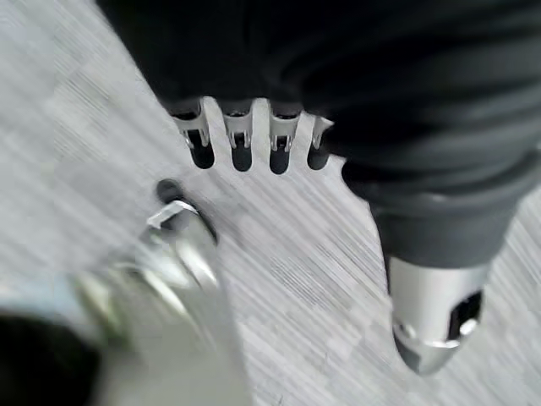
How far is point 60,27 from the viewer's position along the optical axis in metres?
0.52

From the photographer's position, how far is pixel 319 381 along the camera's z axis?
0.72m

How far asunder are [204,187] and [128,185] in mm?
159

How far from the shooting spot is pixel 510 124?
4.7cm

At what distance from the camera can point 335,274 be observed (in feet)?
2.36

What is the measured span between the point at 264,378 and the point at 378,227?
0.74m

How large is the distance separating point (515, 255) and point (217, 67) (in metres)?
1.19

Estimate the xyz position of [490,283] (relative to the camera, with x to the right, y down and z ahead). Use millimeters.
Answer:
(714, 218, 877)

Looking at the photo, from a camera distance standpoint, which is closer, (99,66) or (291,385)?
(99,66)

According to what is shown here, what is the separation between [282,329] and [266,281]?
0.451 feet

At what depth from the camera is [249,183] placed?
647mm

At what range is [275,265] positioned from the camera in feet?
2.21

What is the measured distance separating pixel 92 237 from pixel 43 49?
388 millimetres

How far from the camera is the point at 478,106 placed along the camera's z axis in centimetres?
4.4

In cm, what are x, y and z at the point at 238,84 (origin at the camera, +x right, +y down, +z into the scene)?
(-1.2, -4.3, 8.5)

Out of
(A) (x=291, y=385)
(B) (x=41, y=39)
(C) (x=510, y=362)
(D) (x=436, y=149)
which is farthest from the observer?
(C) (x=510, y=362)

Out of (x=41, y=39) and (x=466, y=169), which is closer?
(x=466, y=169)

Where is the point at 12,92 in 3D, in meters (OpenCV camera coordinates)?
(-0.526, -0.251, 0.516)

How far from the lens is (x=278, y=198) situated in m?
0.67

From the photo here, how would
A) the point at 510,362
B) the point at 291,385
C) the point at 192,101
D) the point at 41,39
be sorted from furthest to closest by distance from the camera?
the point at 510,362 > the point at 291,385 > the point at 41,39 > the point at 192,101

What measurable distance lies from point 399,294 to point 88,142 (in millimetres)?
670

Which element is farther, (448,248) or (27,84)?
(27,84)

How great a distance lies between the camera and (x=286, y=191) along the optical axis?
2.205 feet
